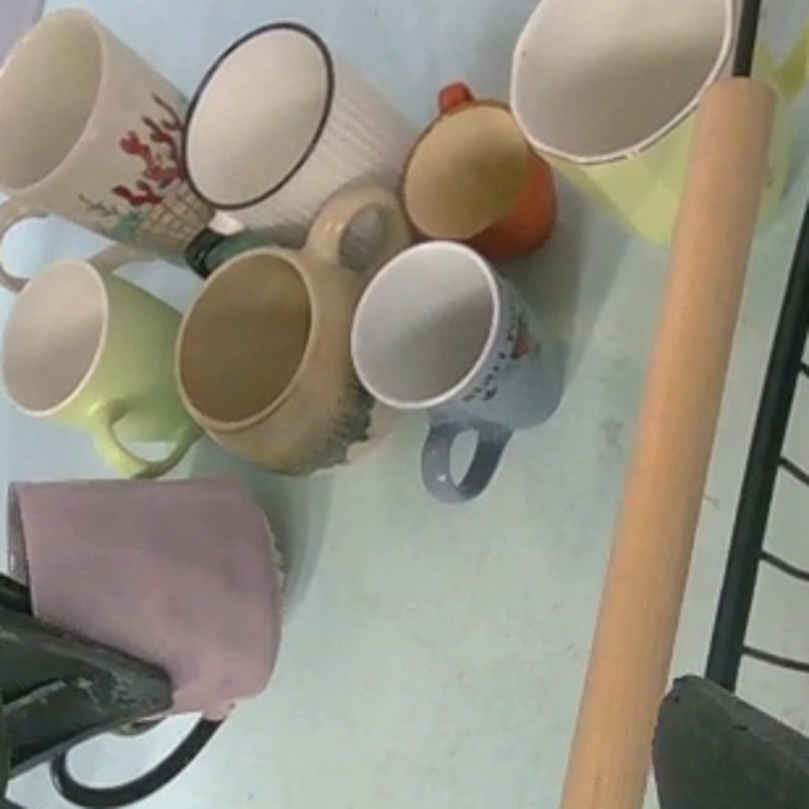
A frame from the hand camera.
In this image, the depth of the mug at (456, 359) is roughly 459 mm.
The real width of the mug at (456, 359) is roughly 64 mm.
The longest side of the mug at (456, 359) is approximately 91 mm.
